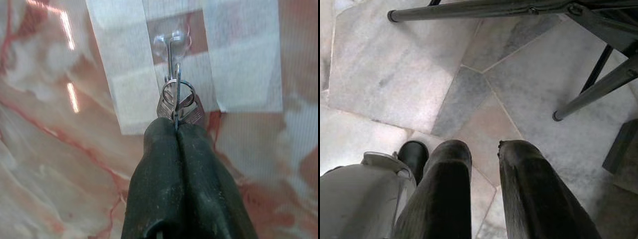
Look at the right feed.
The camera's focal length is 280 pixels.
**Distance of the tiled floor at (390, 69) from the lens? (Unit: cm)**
Close to 62.8 cm.

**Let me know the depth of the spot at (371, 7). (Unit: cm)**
About 61.5 cm.

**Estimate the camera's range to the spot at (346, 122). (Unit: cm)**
It's roughly 61.4 cm from the lens.

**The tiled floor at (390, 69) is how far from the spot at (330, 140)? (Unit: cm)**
About 20.7 cm apart.

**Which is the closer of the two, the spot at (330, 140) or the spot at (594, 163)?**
The spot at (330, 140).

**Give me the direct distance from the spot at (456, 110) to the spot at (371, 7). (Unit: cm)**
roughly 29.5 cm

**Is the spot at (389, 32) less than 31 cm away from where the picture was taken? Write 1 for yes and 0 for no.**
0

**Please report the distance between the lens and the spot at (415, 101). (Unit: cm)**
Approximately 63.7 cm.

